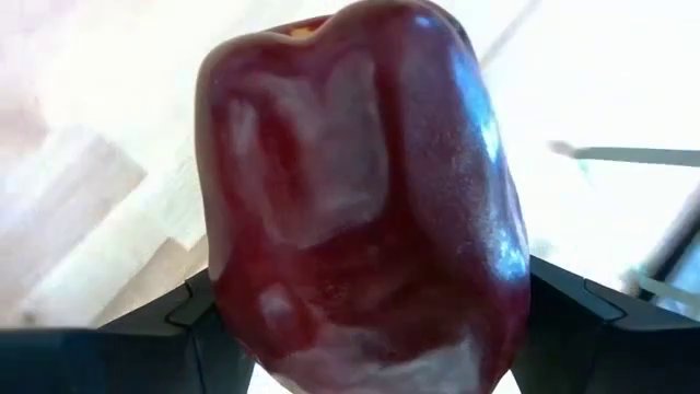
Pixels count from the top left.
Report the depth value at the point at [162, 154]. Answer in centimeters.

~18.5 cm

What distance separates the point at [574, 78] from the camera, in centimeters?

~29.2 cm

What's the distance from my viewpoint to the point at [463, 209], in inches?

~2.4 in

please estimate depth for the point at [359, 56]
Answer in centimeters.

~5.8 cm

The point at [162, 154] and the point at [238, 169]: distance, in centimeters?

~14.6 cm

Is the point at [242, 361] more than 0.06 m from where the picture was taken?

Yep

